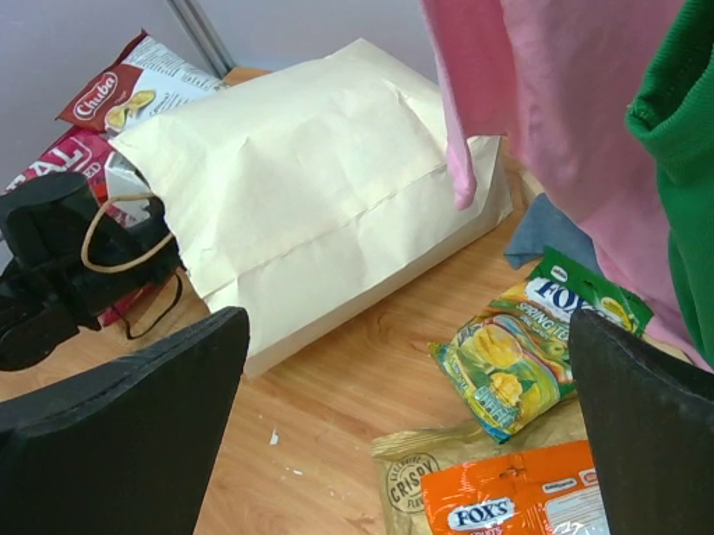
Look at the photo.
The arm's lateral step to align the jaws with the orange packet @ 519,520 is 6.3 cm to the right.
In this image, the green packet @ 506,362 sits on the gripper's right.
The axial distance from the jaws to the green packet @ 506,362 is 12.4 cm.
